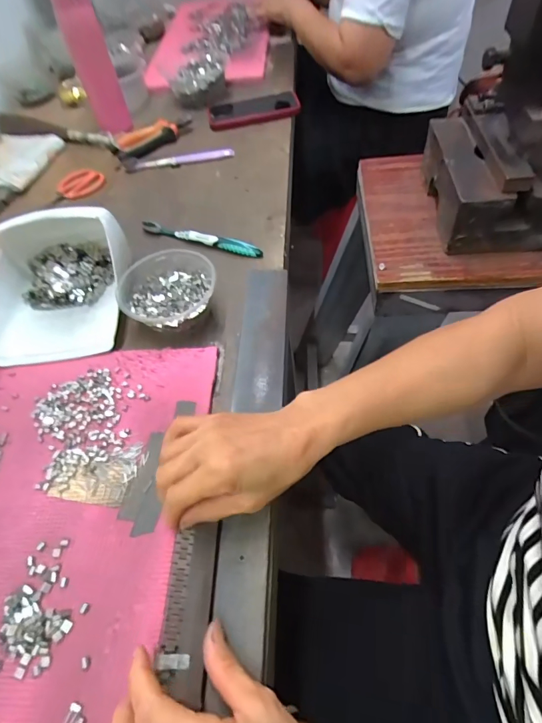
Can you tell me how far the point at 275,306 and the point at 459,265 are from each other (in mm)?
254

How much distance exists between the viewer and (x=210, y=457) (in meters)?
0.28

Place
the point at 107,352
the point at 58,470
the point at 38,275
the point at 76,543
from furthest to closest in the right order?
1. the point at 38,275
2. the point at 107,352
3. the point at 58,470
4. the point at 76,543

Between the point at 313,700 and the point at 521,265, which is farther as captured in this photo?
the point at 521,265

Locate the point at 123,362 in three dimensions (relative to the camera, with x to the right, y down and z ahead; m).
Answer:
(-0.157, 0.001, 0.429)

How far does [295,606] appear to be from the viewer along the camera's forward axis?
0.54 meters

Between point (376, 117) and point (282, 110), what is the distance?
38.3 cm

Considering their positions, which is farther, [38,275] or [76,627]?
[38,275]

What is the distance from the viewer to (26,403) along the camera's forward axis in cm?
41.2

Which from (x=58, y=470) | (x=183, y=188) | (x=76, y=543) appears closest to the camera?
(x=76, y=543)

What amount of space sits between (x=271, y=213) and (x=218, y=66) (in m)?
0.43

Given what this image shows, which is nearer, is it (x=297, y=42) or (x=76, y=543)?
(x=76, y=543)

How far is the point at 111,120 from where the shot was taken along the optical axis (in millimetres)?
750

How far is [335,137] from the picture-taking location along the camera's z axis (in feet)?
3.29

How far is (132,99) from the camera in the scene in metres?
0.79

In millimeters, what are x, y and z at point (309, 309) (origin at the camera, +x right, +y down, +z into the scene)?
(122, -166, 1285)

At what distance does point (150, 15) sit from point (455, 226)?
40.18 inches

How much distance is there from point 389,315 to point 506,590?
0.36 metres

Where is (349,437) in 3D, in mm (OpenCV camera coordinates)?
(61, 59, 312)

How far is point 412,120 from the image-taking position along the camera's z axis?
102.7cm

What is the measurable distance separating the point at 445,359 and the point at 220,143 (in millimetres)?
605

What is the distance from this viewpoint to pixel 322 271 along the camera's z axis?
1626mm

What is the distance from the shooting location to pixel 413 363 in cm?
32.8
